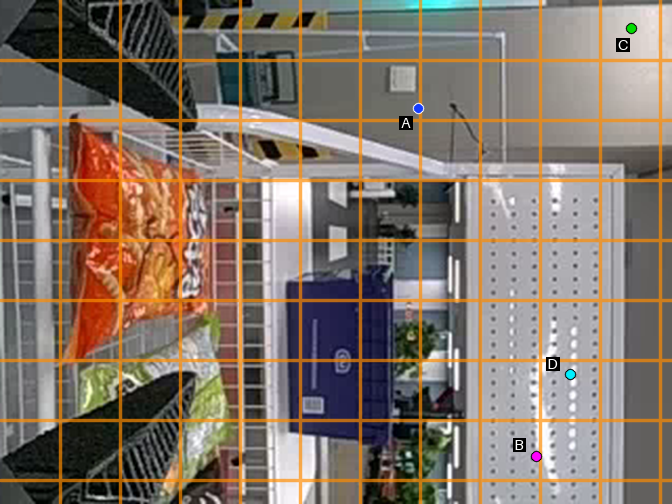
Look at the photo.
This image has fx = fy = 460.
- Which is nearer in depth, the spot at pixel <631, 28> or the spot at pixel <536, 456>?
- the spot at pixel <536, 456>
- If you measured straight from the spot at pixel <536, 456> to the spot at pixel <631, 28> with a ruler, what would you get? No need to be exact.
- 2.2 m
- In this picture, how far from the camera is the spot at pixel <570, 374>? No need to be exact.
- 0.5 m
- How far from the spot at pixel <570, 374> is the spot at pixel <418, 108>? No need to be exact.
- 1.8 m
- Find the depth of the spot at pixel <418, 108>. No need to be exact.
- 2.2 m
